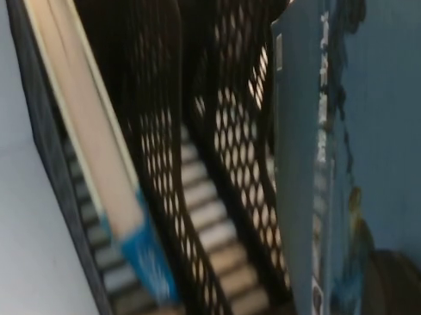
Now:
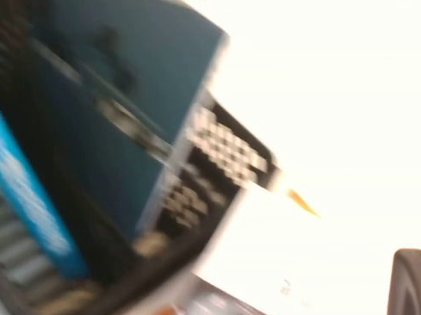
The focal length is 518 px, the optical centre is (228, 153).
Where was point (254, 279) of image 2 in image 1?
out of view
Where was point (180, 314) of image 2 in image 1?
out of view
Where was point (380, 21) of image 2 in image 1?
out of view
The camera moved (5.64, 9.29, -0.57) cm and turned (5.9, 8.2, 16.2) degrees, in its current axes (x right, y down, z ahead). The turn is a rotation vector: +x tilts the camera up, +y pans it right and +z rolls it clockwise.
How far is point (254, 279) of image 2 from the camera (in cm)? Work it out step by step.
In image 1: out of view, so can't triangulate
Depth by eye ~ 41.0 cm
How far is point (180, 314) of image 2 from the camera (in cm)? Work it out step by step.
In image 1: out of view, so can't triangulate
Depth by eye ~ 38.1 cm
